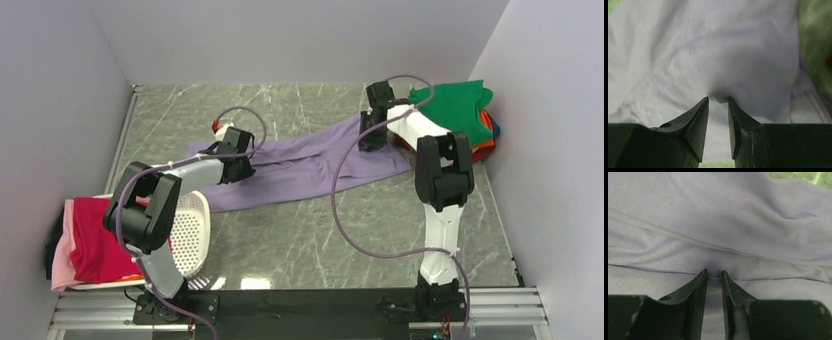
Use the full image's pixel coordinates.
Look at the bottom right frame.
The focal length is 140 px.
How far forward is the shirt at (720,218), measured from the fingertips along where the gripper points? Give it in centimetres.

3.9

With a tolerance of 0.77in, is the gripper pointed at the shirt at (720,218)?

no

